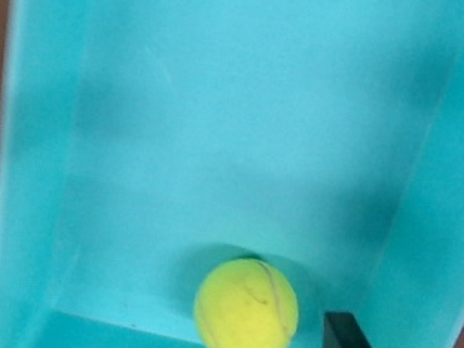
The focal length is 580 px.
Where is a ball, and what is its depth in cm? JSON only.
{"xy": [246, 311], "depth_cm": 33.2}
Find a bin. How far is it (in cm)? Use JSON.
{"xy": [61, 54], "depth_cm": 31.3}
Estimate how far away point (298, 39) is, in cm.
32.7
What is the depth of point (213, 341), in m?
0.344
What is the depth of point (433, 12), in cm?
31.6
